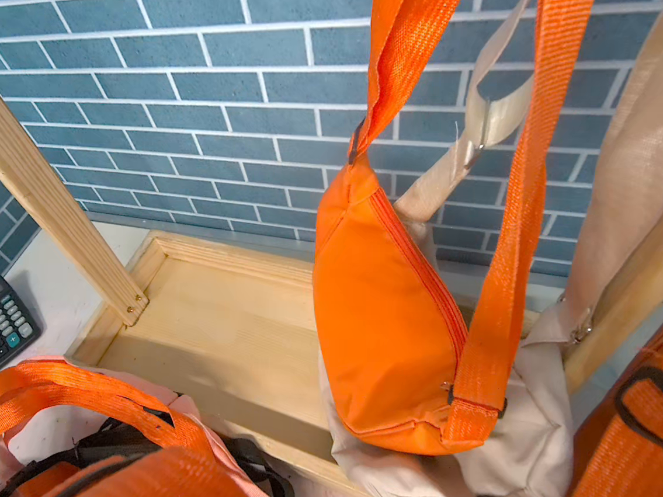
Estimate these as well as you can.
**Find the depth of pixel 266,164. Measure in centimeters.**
around 56.0 cm

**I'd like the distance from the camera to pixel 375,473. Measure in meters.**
around 0.318 m

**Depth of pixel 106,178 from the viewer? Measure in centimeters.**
around 66.3 cm

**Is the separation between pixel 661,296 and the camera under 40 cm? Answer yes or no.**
yes

